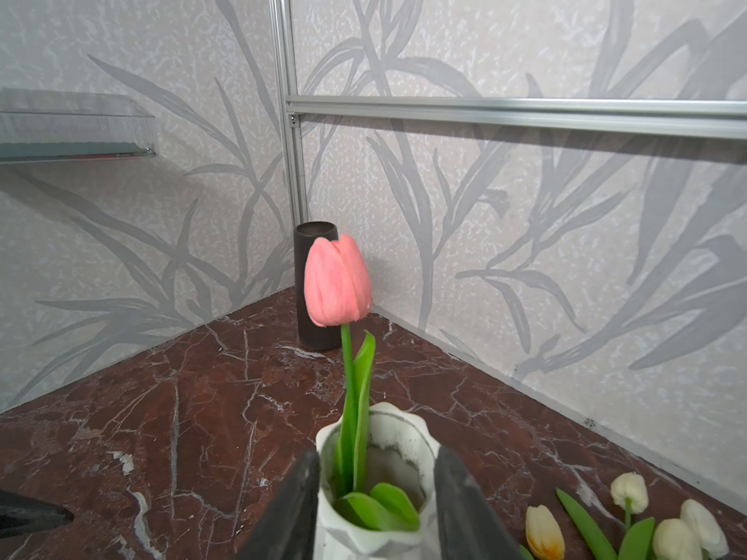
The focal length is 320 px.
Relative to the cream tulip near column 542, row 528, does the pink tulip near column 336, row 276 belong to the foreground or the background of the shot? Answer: the foreground
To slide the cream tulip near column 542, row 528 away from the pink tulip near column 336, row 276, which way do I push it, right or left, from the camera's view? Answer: right
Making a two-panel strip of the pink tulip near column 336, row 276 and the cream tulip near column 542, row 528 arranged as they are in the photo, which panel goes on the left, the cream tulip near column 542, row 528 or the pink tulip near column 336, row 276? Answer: the pink tulip
